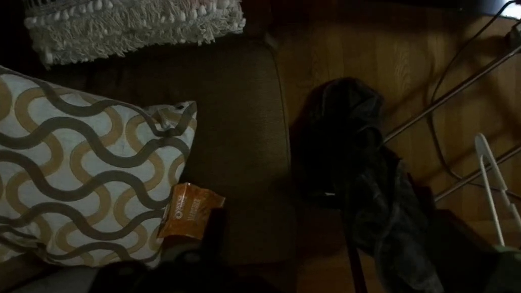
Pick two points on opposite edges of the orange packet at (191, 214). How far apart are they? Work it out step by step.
Physical size ≈ 12.3 cm
Opposite edges: (185, 236), (201, 187)
Apparent size = √((201 - 185)² + (236 - 187)²) = 52 px
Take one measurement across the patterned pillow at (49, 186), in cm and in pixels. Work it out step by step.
Physical size ≈ 37.3 cm
Opposite edges: (34, 251), (73, 89)
Apparent size = √((73 - 34)² + (251 - 89)²) = 167 px
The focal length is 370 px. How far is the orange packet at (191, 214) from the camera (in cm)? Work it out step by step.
Distance from the camera = focal length × physical size / apparent size = 370 × 12.3 / 52 = 87.5 cm
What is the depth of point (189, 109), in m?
0.826
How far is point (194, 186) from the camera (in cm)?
85.5
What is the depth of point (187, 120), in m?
0.822
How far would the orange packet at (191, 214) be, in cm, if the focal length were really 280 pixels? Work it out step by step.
Distance from the camera = focal length × physical size / apparent size = 280 × 12.3 / 52 = 66.2 cm
